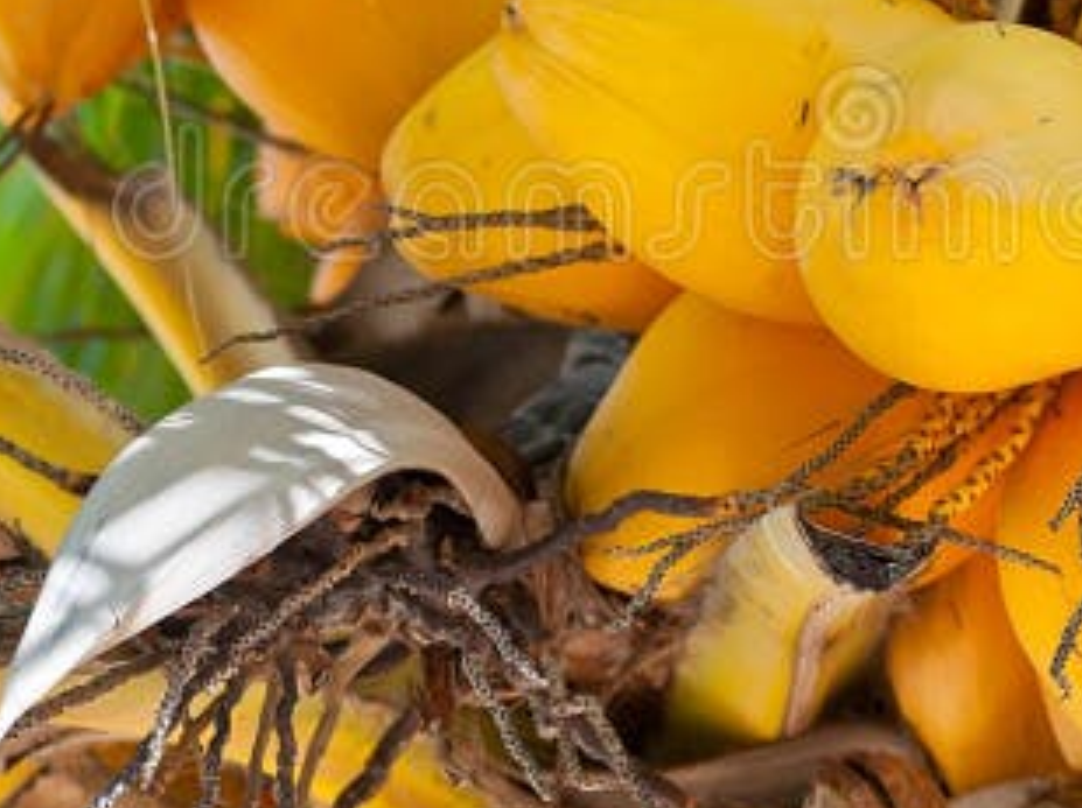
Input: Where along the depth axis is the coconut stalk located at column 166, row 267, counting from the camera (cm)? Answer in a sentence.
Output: Measured from the camera, the coconut stalk located at column 166, row 267 is 257.6 cm away.
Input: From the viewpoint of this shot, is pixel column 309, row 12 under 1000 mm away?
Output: no
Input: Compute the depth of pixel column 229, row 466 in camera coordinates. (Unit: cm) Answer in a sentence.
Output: In camera coordinates, pixel column 229, row 466 has a depth of 189.9 cm.
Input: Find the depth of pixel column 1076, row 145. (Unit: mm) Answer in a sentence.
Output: From where the picture was taken, pixel column 1076, row 145 is about 1921 mm away.
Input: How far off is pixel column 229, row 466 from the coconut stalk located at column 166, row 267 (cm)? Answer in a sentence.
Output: A string stretched from the coconut stalk located at column 166, row 267 to pixel column 229, row 466 would measure 68.8 cm.
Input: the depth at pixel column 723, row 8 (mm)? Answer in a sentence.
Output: In this image, the depth of pixel column 723, row 8 is roughly 2049 mm.
